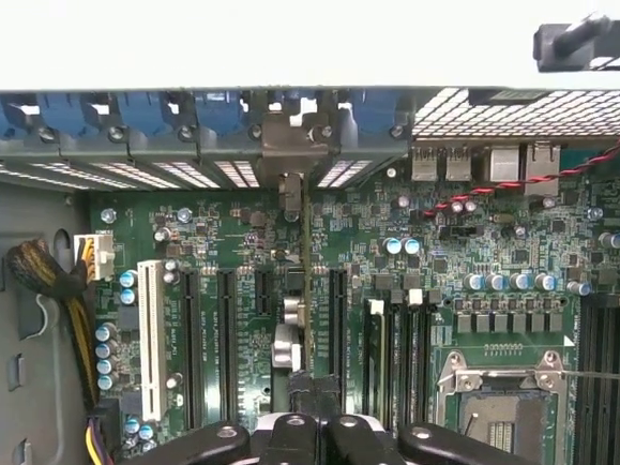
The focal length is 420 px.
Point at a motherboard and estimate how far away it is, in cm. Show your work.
Pixel: (442, 315)
Edges: (96, 303), (582, 321)
Size in pixels = √((582 - 96)² + (321 - 303)²) = 486 px
Actual size ≈ 27.7 cm
Distance from the camera = focal length · actual size / size in pixels = 420 · 27.7 / 486 = 23.9 cm
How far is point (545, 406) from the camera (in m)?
0.24
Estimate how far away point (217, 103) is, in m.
0.11
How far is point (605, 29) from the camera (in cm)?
8.0
